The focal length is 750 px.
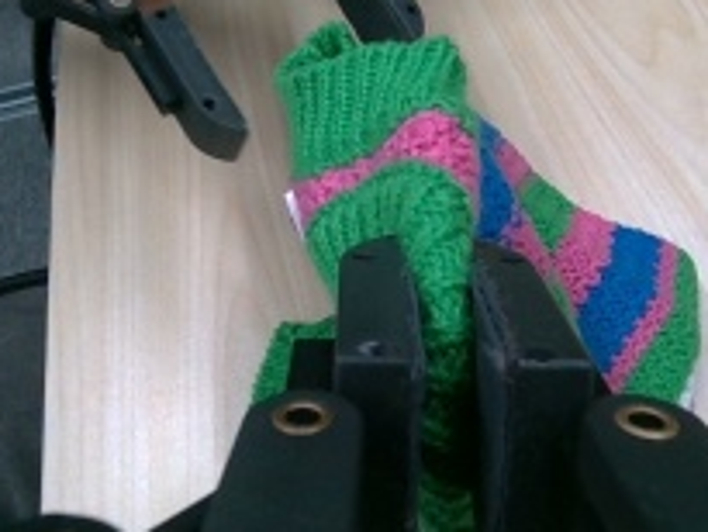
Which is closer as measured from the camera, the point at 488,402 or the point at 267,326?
the point at 488,402

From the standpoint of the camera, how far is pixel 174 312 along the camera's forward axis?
25.3cm

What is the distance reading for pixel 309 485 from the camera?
6.1cm

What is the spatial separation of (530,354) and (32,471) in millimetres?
318

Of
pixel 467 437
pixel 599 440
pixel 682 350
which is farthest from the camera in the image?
pixel 682 350

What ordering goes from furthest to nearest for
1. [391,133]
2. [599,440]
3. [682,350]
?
[682,350], [391,133], [599,440]

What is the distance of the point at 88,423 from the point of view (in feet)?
0.77

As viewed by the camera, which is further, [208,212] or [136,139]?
[136,139]

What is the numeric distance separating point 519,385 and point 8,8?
179.3cm

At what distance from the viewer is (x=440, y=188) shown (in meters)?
0.12

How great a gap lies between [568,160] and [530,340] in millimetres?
199

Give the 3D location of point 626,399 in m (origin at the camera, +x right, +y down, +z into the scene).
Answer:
(0.026, 0.013, 0.073)

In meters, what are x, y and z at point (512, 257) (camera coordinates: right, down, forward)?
(0.021, -0.001, 0.100)

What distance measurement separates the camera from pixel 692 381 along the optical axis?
0.21 meters

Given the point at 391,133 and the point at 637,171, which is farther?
the point at 637,171

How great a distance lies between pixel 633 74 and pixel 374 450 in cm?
24.6

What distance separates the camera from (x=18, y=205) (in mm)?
1275

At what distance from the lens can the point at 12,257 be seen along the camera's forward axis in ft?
3.98

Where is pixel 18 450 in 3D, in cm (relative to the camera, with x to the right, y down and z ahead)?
(-15.1, 8.3, 34.1)

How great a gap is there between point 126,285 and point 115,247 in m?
0.02

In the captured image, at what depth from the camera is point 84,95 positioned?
12.63 inches

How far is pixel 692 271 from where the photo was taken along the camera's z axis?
22.3 cm

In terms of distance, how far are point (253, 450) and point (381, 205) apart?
0.07 m
